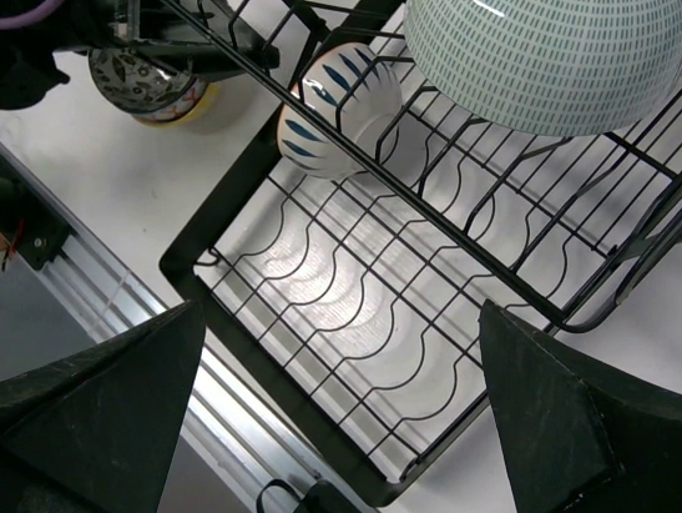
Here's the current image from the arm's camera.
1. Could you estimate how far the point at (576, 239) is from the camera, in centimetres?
37.1 centimetres
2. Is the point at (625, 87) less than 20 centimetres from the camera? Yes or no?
yes
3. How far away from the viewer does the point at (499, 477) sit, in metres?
0.395 metres
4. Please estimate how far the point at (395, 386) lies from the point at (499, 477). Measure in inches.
4.3 inches
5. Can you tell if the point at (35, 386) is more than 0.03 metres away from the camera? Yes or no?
yes
